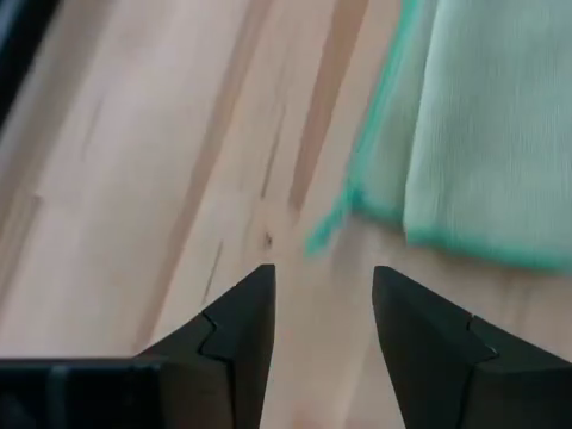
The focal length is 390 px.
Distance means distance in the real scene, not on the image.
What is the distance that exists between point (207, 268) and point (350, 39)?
123 mm

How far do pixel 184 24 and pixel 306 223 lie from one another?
10.8cm

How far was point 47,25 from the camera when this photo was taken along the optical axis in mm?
177

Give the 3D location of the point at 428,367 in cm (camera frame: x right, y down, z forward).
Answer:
(2.7, 2.9, 7.1)

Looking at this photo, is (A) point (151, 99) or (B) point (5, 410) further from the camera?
(A) point (151, 99)

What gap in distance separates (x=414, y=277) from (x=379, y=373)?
0.043 meters

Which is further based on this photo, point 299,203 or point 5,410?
point 299,203

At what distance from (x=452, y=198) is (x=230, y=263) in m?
0.099

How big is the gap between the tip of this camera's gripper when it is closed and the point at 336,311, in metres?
0.058

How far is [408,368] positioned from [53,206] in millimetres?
156

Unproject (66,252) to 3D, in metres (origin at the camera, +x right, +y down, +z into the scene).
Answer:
(-0.093, 0.016, 0.164)

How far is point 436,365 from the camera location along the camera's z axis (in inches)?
2.68

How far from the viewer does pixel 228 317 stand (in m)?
0.073

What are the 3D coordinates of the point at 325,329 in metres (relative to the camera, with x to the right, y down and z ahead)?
(0.017, 0.049, 0.162)

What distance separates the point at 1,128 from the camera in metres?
0.170

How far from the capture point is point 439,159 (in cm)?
16.6

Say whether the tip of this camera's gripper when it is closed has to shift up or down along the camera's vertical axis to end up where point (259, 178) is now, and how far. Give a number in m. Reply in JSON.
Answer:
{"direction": "up", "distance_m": 0.036}

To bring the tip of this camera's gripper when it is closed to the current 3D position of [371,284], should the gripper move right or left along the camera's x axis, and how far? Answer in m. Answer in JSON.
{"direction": "right", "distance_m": 0.024}

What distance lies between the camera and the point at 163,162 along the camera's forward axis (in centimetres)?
17.0

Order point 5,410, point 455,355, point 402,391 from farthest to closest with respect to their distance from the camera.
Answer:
point 402,391 > point 455,355 > point 5,410

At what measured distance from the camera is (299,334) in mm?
161

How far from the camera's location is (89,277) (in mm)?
163

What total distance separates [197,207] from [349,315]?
0.080m

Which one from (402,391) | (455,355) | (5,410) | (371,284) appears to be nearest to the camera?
(5,410)

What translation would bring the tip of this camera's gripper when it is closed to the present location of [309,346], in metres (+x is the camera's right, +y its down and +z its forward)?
(-0.003, 0.035, 0.052)

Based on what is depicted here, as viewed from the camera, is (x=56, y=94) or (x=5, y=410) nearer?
(x=5, y=410)

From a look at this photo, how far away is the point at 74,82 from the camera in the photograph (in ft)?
0.571
